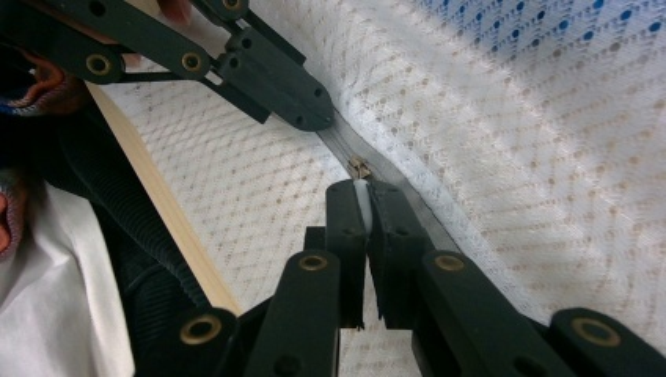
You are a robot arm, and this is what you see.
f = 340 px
Which is closer to where the photo was taken from, pixel (x=88, y=325) or the slider @ (x=360, y=167)? Tell me briefly.
=> the slider @ (x=360, y=167)
Along the viewing direction, how far away is pixel (x=156, y=35)? I need it in inches. A rough figure will do. Tell me briefly.
=> 4 inches from the camera.
Work out how far pixel (x=382, y=21) is from the camera's viewpoint. I need it in inches. A rough figure will do. Tell me briefly.
=> 5 inches.
What's the distance from my viewpoint to pixel (x=506, y=99)? I need it in inches. A rough figure will do. Tell me briefly.
=> 4 inches, roughly.
Could you estimate how far pixel (x=346, y=233) is from the camera? I need it in inches. A rough figure will do. Tell me briefly.
=> Approximately 3 inches.
What's the camera's distance to pixel (x=102, y=183)? I need it in inches. A rough figure will do. Tell me briefly.
=> 7 inches.
